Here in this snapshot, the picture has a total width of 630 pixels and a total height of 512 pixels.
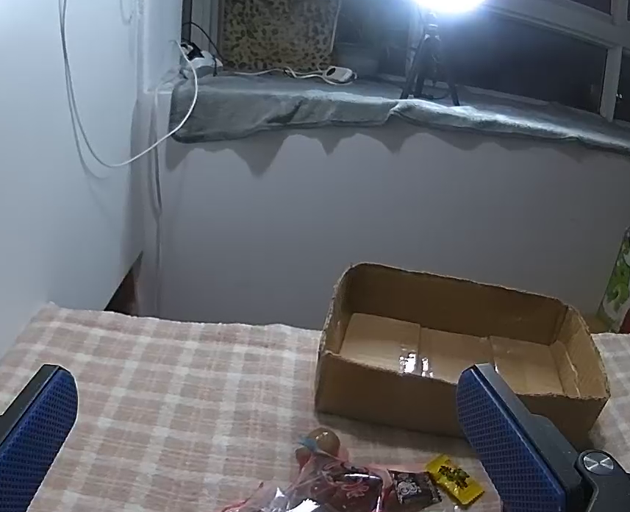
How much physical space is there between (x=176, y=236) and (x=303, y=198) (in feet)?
0.863

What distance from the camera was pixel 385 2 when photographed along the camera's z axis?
1323 mm

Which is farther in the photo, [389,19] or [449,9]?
[389,19]

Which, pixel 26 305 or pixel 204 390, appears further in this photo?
pixel 26 305

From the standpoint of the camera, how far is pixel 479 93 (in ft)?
4.823

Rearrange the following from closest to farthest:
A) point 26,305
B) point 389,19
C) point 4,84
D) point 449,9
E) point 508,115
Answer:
point 4,84 → point 26,305 → point 449,9 → point 508,115 → point 389,19

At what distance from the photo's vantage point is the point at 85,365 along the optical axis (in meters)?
0.374

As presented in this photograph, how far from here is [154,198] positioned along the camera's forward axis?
82.7cm

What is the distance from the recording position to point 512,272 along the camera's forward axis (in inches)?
37.19

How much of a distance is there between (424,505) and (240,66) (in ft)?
4.314

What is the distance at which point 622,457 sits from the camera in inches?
12.58

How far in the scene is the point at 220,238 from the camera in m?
0.877

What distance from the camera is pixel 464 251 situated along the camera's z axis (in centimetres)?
91.4

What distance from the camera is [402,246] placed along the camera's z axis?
90.1 centimetres

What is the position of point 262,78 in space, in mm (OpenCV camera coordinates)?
(-123, -429, 1031)

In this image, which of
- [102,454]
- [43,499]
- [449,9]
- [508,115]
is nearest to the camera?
[43,499]

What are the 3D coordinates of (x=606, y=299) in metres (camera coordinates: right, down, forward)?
(0.757, 0.119, 0.988)

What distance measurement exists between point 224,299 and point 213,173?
272 mm

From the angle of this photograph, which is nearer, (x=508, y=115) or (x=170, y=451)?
(x=170, y=451)

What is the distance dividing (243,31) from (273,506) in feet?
4.516

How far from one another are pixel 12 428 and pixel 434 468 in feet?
1.026

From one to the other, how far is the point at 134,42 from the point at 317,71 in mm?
673

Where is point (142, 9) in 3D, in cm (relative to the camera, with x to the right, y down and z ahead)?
(-29.7, -43.6, 67.3)
